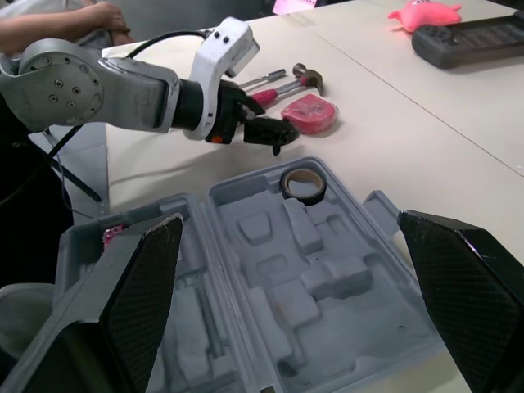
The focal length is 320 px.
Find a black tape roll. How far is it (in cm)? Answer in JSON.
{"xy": [303, 175], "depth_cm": 31.5}
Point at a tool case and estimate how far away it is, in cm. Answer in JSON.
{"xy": [297, 299], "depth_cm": 22.7}
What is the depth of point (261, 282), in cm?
24.0
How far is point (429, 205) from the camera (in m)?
0.295
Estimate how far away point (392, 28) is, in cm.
60.3
